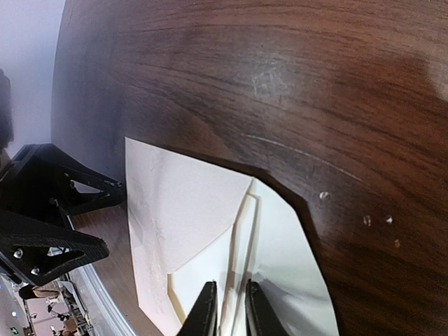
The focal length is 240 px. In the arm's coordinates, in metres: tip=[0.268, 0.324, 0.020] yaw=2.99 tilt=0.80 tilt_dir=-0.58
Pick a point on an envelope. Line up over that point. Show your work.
Envelope: at (207, 222)
Spot straight below the gripper: (238, 289)
Offset right in the image ~ -0.019 m
Offset up in the image ~ 0.029 m
Image right, in the arm's axes = (cos(yaw), sin(yaw)) = (cos(2.99), sin(2.99)) = (-0.989, 0.151)
Image up, in the arm's axes = (-sin(yaw), cos(yaw)) = (-0.151, -0.989)
Move = offset right * image right + offset up * image up = -0.019 * (-0.989, 0.151) + 0.029 * (-0.151, -0.989) = (0.014, -0.032) m
Goal = tip + move = (0.268, 0.324) + (0.014, -0.032) = (0.282, 0.292) m
Length of the move = sqrt(0.014**2 + (-0.032)**2) = 0.035 m
Lined up already (within 0.02 m)? 0.035 >= 0.02, so no
